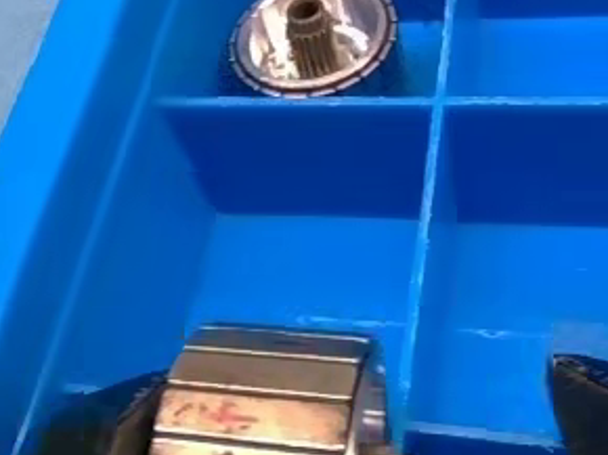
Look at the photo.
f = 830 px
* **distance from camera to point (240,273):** 160mm.
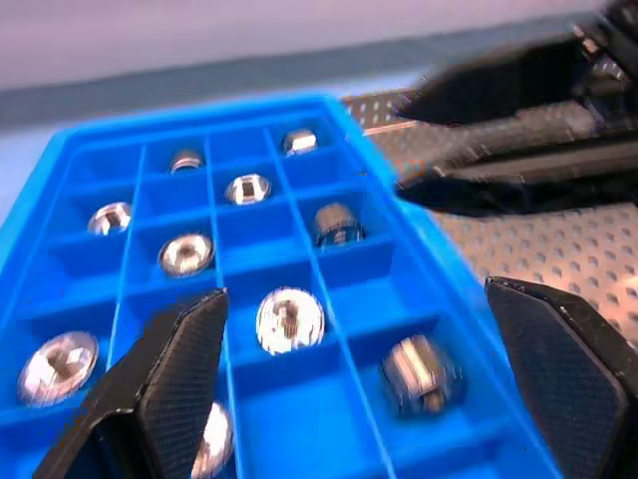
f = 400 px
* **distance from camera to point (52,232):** 234mm.
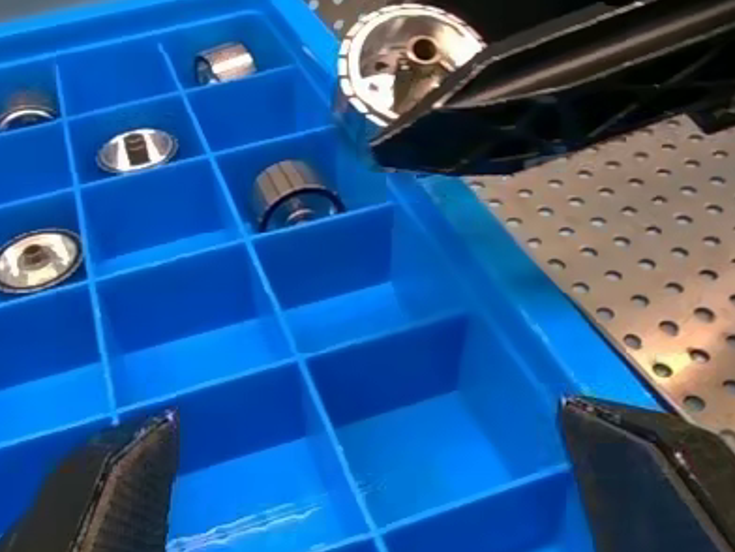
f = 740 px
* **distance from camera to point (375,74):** 167mm.
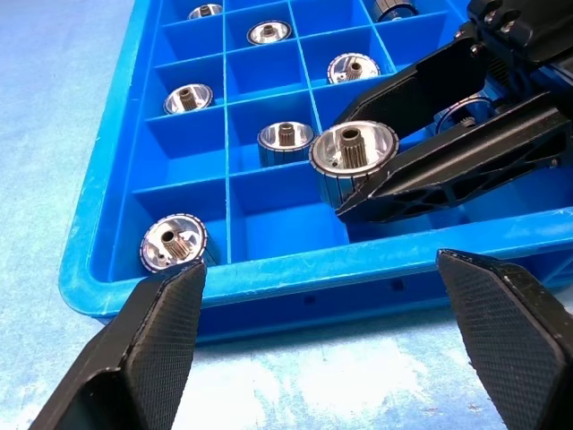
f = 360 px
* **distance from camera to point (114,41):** 333mm.
